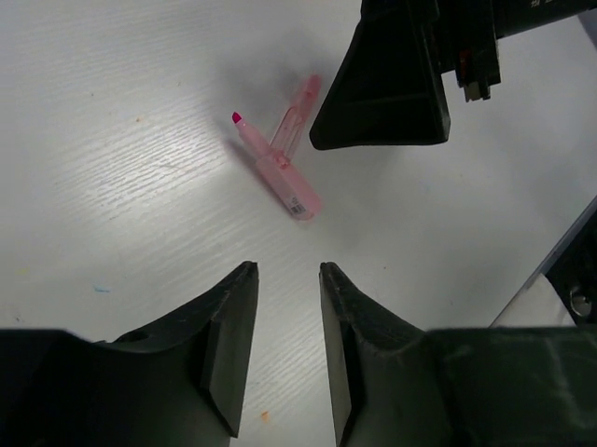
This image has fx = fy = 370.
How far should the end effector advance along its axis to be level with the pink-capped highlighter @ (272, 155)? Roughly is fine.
Approximately 0.09 m.

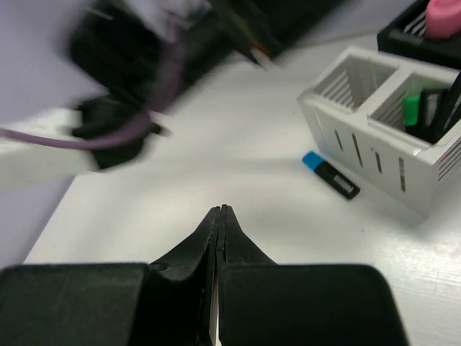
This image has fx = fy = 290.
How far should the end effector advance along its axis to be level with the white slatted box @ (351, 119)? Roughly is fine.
Approximately 0.17 m.

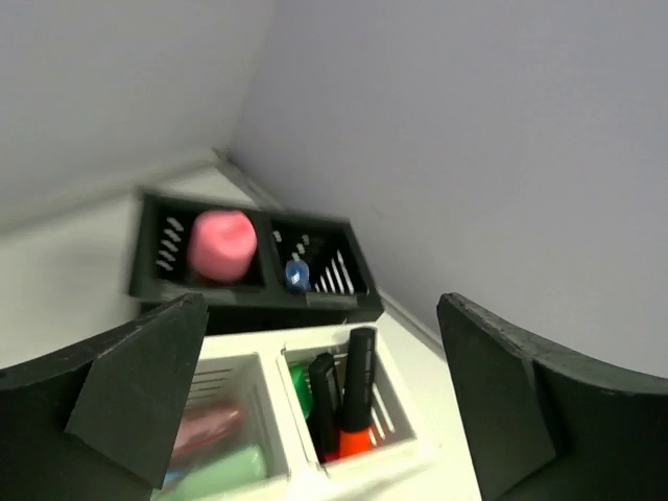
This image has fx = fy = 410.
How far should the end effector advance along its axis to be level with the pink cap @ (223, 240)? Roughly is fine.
Approximately 0.11 m.

